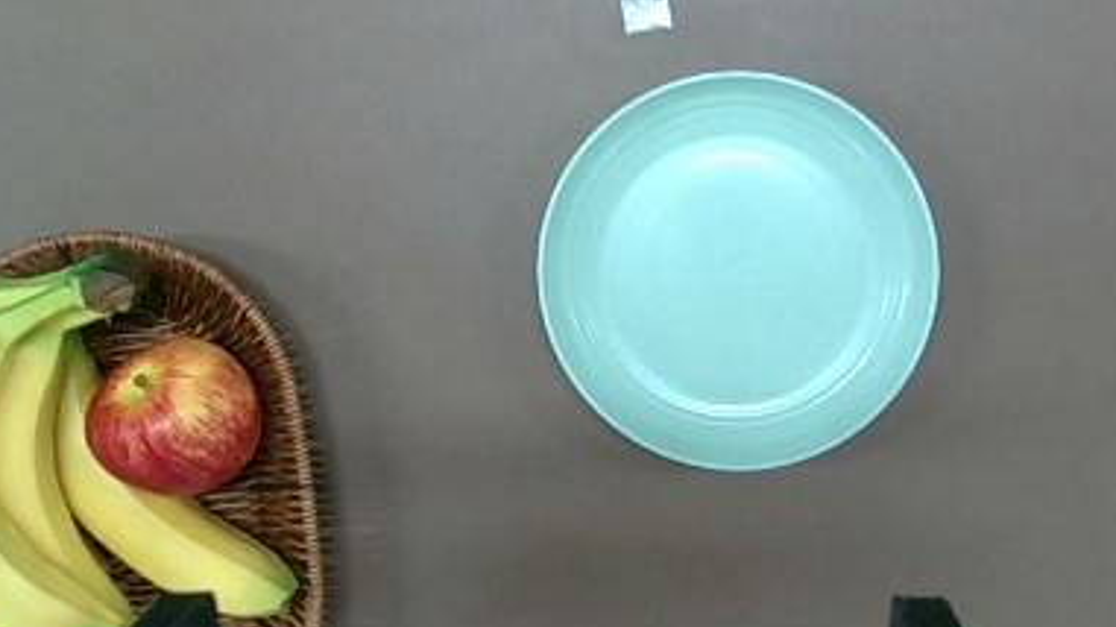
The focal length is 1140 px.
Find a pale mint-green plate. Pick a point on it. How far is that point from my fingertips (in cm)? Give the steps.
Where the fingertips would meet: at (558, 620), depth ≈ 16.4 cm
Pale mint-green plate: at (742, 250), depth ≈ 57.8 cm
Ahead = object depth - fingertip depth = 57.8 - 16.4 = 41.4 cm
Right of the fingertips ≈ 6.7 cm
Down from the fingertips ≈ -3.2 cm
Total distance = sqrt(ahead^2 + right^2 + down^2) = sqrt(41.4^2 + 6.7^2 + (-3.2)^2) = 42.1 cm
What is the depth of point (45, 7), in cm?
59.4
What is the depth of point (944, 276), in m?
0.580
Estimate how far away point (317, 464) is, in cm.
59.2
